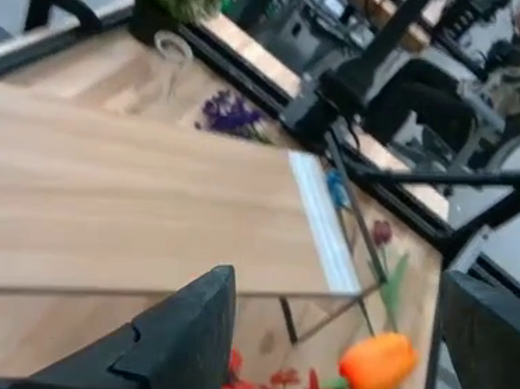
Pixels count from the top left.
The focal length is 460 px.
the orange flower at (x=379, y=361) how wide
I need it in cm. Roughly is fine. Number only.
4
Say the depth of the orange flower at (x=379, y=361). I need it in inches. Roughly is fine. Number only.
10
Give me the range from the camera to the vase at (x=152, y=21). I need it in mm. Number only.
709
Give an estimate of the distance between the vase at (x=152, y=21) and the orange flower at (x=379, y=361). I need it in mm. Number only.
660
